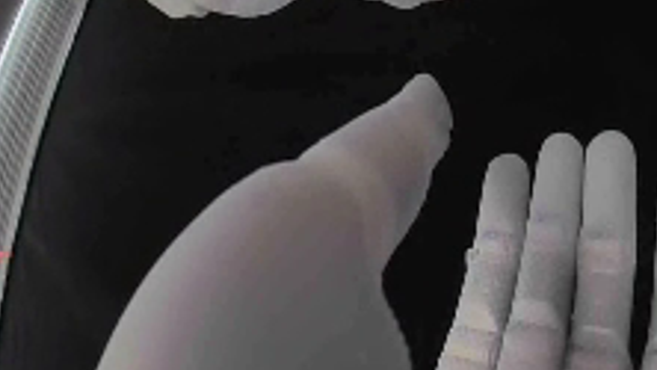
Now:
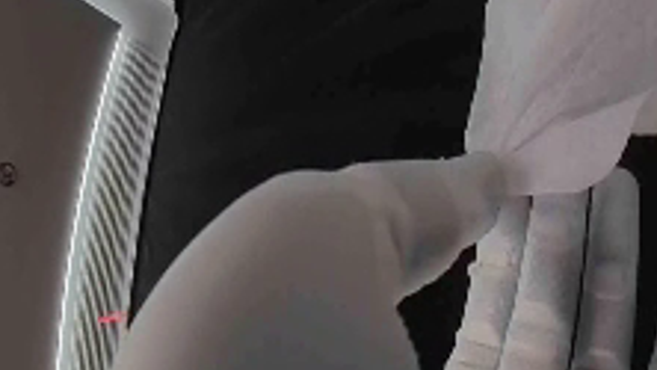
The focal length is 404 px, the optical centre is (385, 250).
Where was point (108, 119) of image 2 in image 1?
[16, 50]
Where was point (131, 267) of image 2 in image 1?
[19, 207]
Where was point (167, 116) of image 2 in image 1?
[75, 60]
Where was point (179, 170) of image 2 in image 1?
[78, 118]
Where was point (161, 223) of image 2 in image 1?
[53, 167]
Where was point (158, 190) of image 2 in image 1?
[54, 133]
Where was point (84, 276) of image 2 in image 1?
out of view
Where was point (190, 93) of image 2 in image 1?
[101, 43]
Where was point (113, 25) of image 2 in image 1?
out of view
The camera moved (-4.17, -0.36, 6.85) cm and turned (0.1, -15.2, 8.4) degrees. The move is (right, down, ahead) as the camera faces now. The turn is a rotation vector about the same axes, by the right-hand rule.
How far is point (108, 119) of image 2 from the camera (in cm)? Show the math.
In image 1: (16, 50)
Lens distortion: too large to triangulate
Depth by eye ~ 109.7 cm
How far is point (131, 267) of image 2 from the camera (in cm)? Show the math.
In image 1: (19, 207)
Lens distortion: too large to triangulate
Depth by eye ~ 113.8 cm
